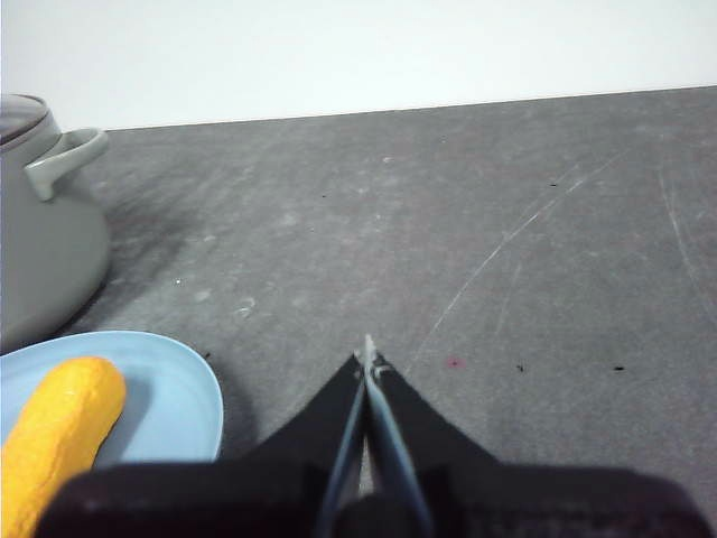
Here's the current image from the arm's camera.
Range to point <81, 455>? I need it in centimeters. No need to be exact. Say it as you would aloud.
twenty-four centimetres

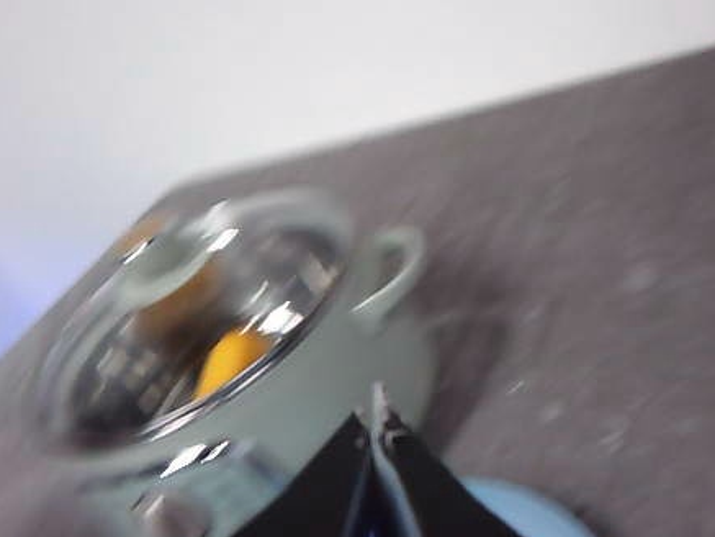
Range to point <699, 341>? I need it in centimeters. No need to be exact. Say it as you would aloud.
forty-four centimetres

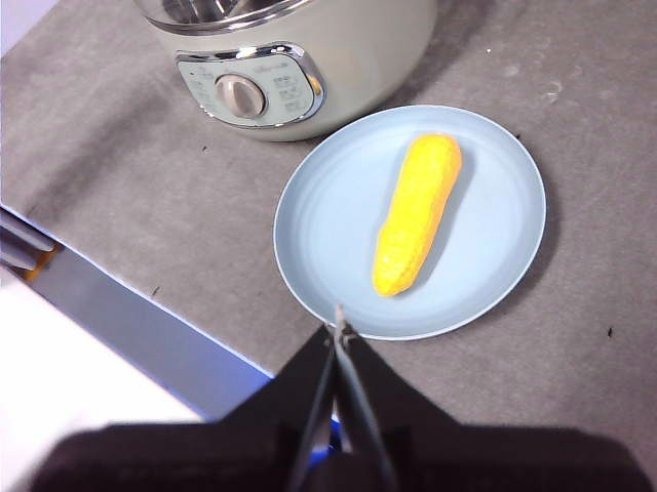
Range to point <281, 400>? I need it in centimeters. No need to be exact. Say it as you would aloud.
nine centimetres

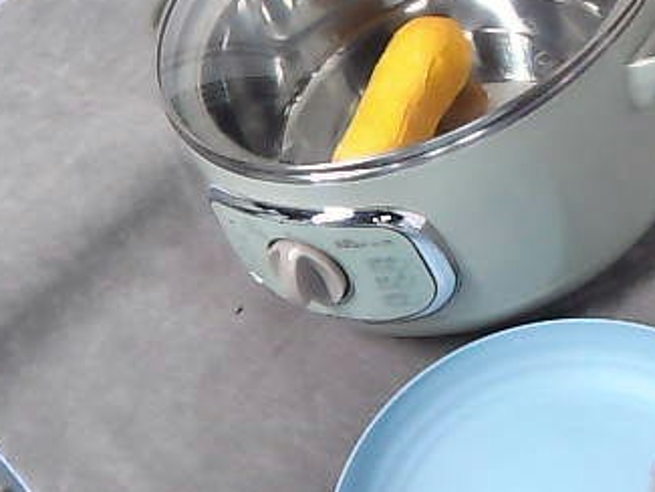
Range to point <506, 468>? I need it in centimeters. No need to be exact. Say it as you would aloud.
thirty-nine centimetres

